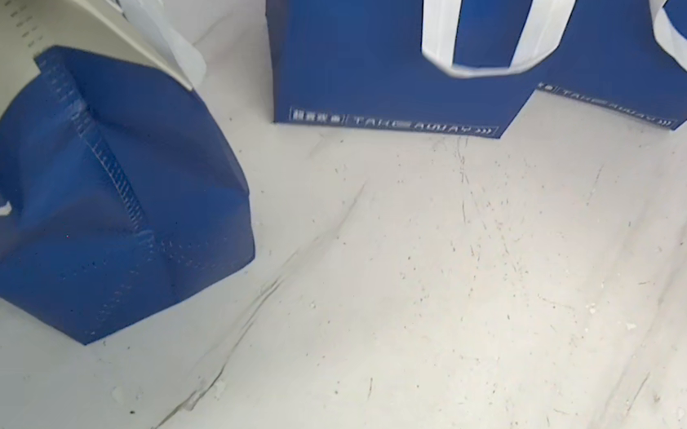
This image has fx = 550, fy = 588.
[request] Does the point at (591, 91) lie beyond 80 centimetres of the camera?
[reply] no
[request] What's the camera depth reading for the point at (22, 94)? [centimeters] No need to be exact.
[reply] 24
[request] What's the camera's distance to the point at (268, 87)? [centimeters] No need to be exact.
[reply] 48
